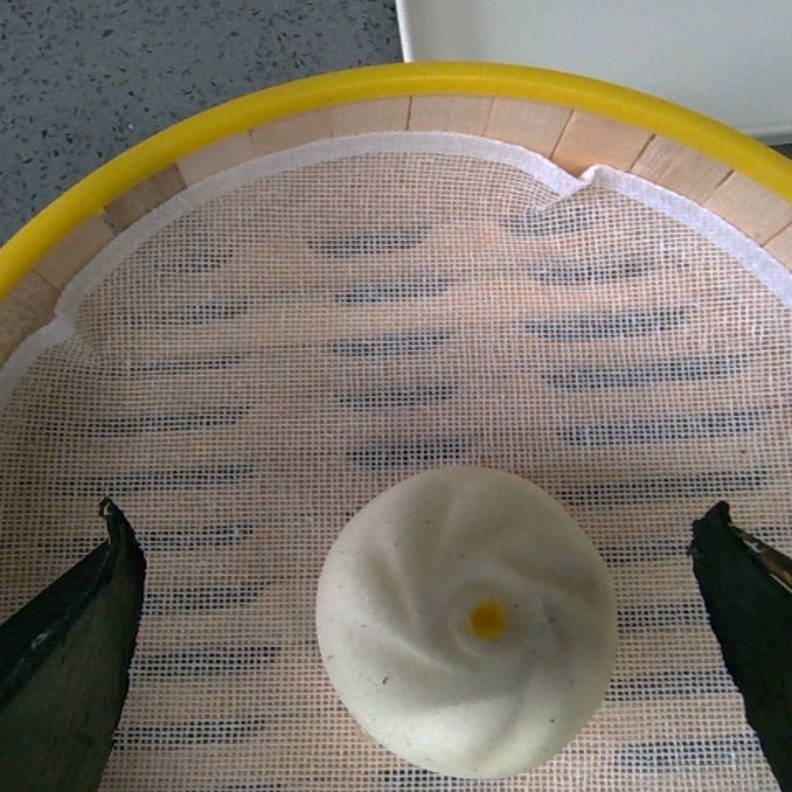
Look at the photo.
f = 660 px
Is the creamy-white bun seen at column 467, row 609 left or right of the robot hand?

right

